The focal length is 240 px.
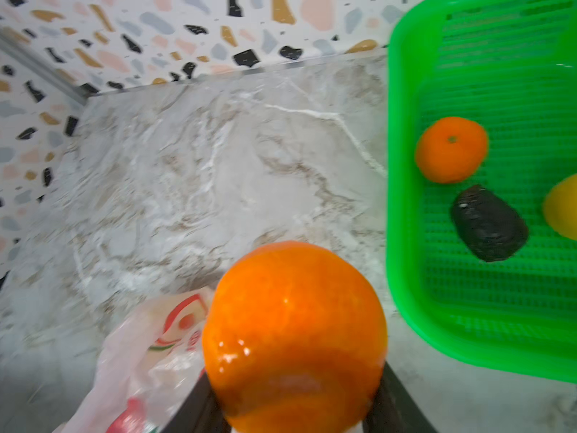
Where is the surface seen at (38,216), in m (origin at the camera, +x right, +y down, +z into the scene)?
(-0.582, 0.000, 0.589)

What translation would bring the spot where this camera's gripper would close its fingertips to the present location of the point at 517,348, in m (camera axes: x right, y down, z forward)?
(0.165, 0.040, 0.077)

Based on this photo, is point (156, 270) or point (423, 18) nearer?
point (423, 18)

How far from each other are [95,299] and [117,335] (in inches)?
7.90

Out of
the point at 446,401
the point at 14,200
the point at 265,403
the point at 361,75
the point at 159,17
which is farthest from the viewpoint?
the point at 14,200

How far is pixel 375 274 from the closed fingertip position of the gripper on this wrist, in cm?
23.6

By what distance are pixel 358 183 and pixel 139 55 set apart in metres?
0.562

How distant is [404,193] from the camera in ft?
0.765

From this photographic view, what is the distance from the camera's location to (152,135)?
1.766ft

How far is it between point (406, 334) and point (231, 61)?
0.567 m

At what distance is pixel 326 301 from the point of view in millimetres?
64

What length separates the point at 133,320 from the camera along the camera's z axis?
0.994 feet

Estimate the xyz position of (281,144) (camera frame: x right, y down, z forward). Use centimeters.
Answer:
(-1.2, -11.6, 41.9)

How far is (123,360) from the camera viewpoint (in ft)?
0.891

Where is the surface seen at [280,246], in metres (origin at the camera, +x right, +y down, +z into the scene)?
(-0.002, 0.009, 0.076)

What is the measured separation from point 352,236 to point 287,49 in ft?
1.231

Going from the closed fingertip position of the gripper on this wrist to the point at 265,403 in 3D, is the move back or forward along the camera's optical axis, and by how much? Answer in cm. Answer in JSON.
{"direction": "back", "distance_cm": 3.3}

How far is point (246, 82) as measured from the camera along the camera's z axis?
1.628ft

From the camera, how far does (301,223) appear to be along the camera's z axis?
1.185 ft

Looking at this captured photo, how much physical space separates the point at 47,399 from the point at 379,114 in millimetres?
693

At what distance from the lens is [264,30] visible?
1.476 ft

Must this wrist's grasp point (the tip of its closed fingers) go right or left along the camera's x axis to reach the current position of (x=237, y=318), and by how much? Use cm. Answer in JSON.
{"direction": "left", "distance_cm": 1.8}

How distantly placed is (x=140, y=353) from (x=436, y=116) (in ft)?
1.514

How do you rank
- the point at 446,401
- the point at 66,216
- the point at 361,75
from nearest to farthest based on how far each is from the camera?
the point at 446,401
the point at 361,75
the point at 66,216

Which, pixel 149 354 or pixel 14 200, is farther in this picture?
pixel 14 200

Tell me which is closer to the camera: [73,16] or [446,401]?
[446,401]

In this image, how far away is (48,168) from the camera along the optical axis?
2.163ft
